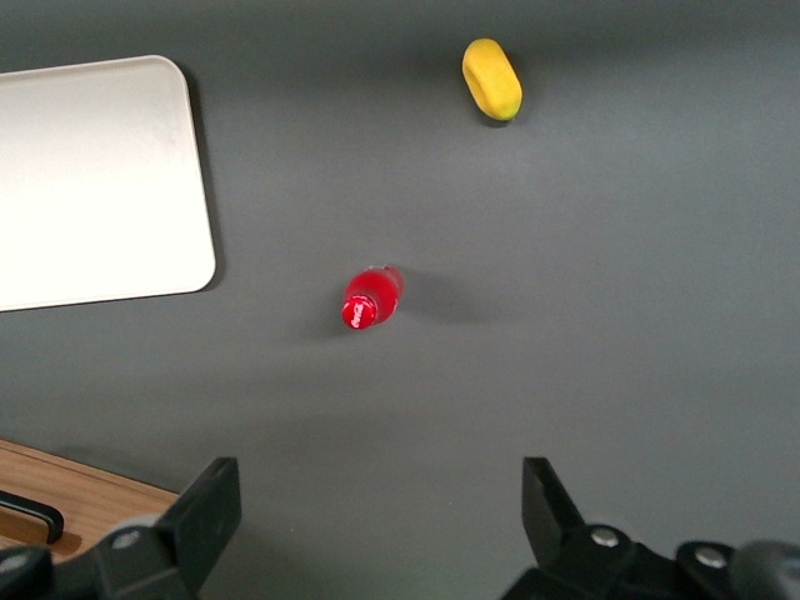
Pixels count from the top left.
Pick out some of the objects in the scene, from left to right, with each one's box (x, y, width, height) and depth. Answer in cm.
1. white tray: [0, 56, 215, 254]; 57.0 cm
2. wooden drawer box: [0, 440, 178, 122]; 57.2 cm
3. red bottle: [341, 266, 63, 64]; 46.5 cm
4. yellow mango: [462, 39, 60, 82]; 48.7 cm

